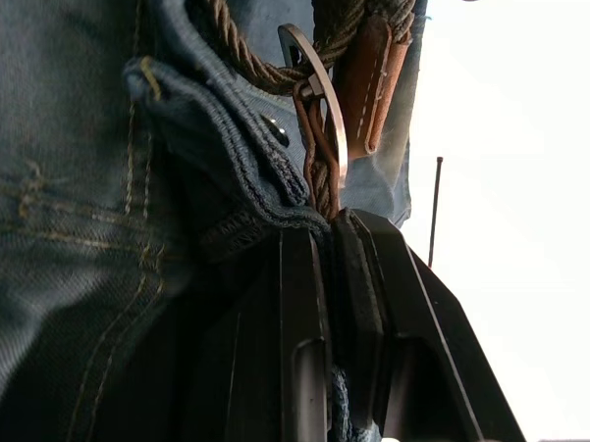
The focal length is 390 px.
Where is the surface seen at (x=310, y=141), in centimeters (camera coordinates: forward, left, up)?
(9.3, -0.4, 1.9)

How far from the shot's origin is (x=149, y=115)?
0.085m

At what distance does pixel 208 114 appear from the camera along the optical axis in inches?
2.99

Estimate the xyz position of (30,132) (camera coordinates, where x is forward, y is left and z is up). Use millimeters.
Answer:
(76, 53, 18)

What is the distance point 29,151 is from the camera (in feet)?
0.248

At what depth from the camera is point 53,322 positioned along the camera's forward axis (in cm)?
7.9

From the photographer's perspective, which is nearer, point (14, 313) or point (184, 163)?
point (14, 313)

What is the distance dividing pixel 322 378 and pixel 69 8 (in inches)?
3.58

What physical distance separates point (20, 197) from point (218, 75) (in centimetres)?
4.5

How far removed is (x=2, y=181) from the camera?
0.233 feet

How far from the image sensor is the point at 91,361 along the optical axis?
80mm

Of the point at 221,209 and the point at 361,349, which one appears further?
the point at 221,209

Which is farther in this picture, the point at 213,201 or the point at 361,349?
the point at 213,201

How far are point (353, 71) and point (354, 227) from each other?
41mm

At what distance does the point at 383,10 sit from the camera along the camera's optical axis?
0.092 m

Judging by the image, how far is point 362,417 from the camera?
0.067 metres

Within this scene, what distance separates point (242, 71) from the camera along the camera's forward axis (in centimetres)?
8.8

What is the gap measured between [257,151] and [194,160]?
1.5cm

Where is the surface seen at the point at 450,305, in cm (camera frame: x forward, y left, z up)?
(6.4, -2.6, -1.4)

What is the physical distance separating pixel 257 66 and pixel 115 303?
0.064 meters

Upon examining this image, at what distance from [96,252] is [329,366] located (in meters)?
0.058
